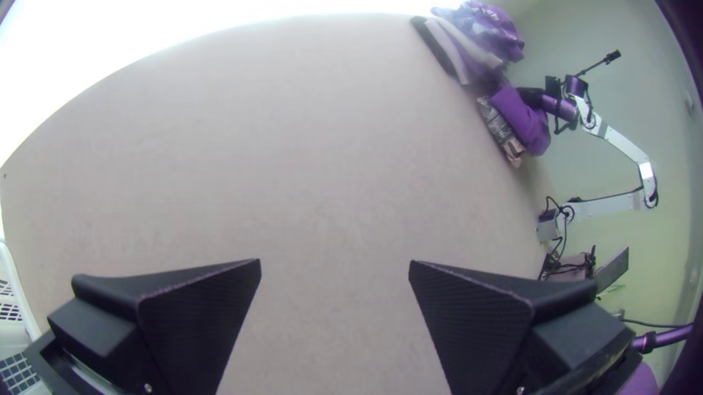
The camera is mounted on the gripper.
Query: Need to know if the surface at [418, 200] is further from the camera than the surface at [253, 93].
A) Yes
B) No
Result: A
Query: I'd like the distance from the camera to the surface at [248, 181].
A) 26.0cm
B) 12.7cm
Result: A
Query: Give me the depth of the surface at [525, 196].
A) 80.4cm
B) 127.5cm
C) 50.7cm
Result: C
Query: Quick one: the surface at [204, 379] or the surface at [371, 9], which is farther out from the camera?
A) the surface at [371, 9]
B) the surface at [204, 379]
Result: A
